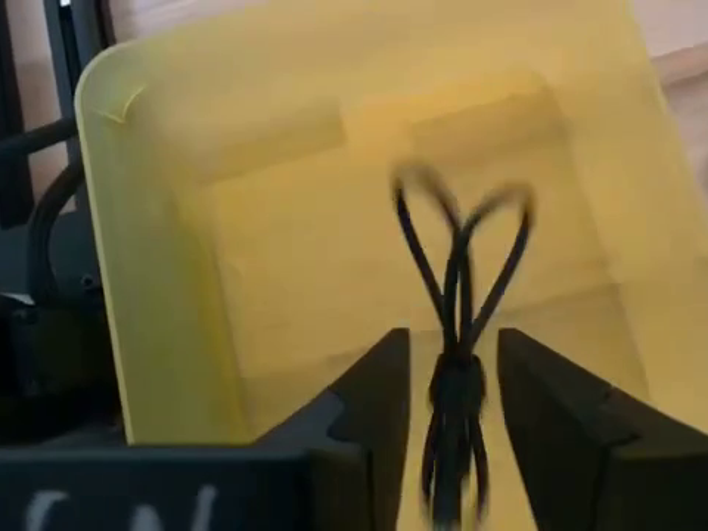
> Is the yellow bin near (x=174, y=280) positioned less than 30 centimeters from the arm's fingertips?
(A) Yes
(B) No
(A) Yes
